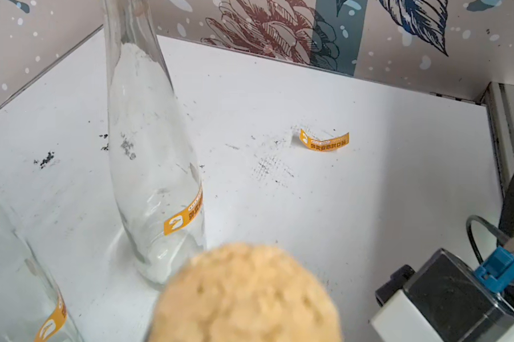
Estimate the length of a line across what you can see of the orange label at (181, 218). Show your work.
True size ~ 4.2 cm
Endpoints: (165, 234), (202, 198)
Size in pixels = sqrt((202 - 165)**2 + (234 - 198)**2) = 52 px
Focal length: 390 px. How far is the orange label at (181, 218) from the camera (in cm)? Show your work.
Distance from the camera = focal length * true size / size in pixels = 390 * 4.2 / 52 = 31.5 cm
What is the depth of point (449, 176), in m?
0.50
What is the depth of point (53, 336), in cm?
25.8
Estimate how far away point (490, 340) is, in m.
0.16
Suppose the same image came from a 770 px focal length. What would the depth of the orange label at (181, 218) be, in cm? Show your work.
Distance from the camera = focal length * true size / size in pixels = 770 * 4.2 / 52 = 62.2 cm
